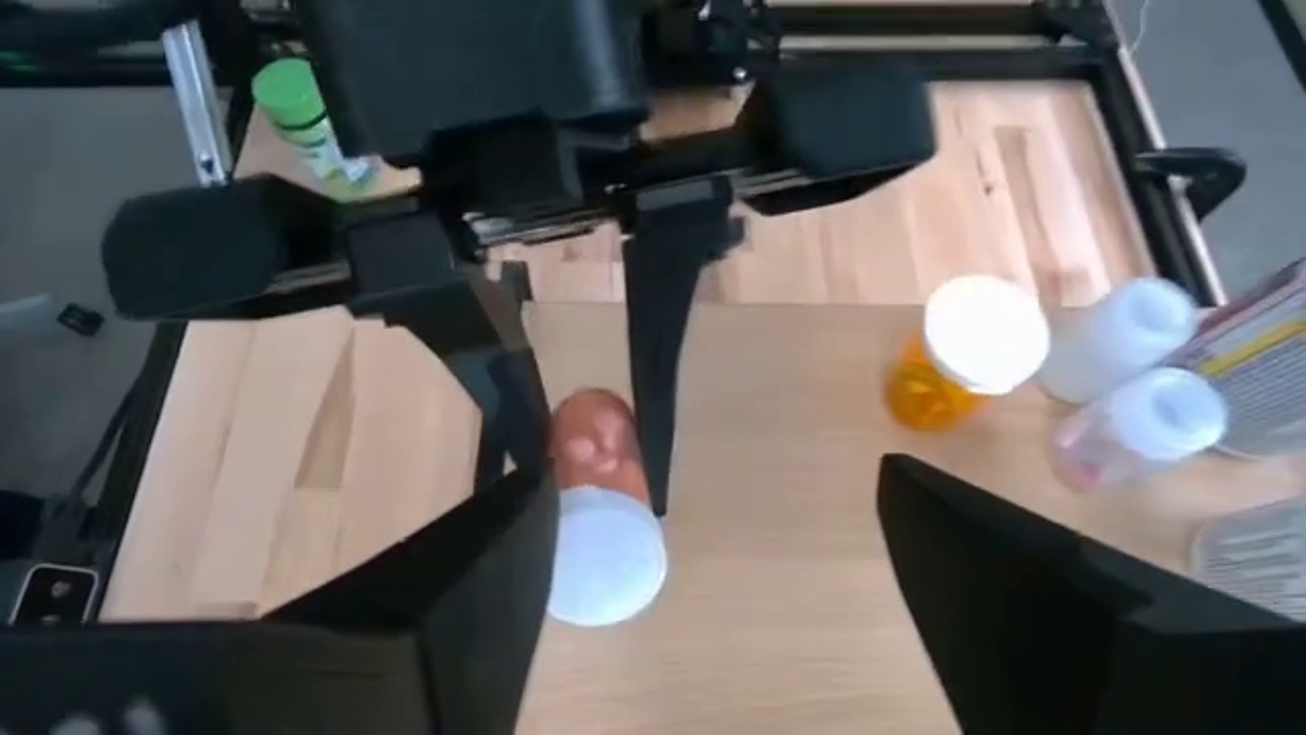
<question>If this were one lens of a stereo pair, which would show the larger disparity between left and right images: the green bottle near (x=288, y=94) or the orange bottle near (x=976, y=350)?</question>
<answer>the orange bottle</answer>
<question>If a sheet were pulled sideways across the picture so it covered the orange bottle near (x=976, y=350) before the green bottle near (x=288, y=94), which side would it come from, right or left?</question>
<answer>right</answer>
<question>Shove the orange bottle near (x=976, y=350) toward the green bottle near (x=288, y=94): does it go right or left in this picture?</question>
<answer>left</answer>
